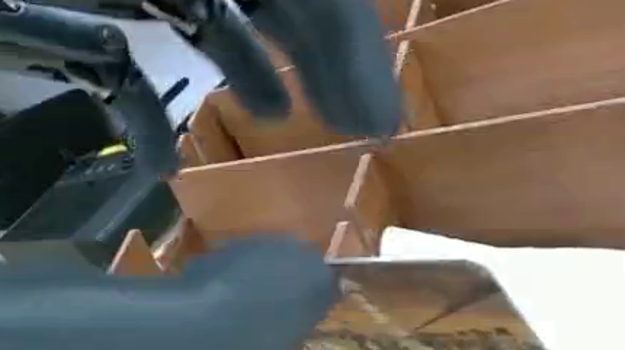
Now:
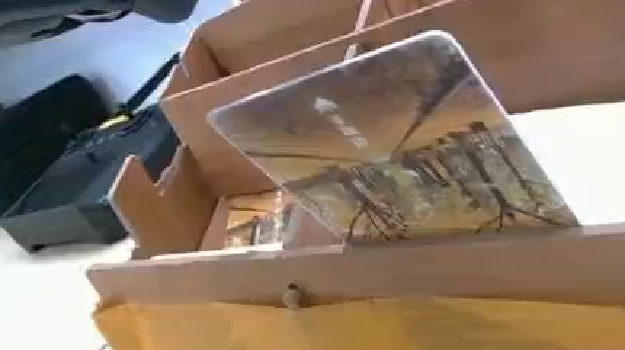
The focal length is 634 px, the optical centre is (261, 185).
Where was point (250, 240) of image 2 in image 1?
hidden
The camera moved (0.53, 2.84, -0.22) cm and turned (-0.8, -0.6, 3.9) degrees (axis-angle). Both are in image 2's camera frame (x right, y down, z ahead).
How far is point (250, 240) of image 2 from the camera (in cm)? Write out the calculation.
Same point in image 1: hidden, so can't triangulate
Depth ~ 24.1 cm
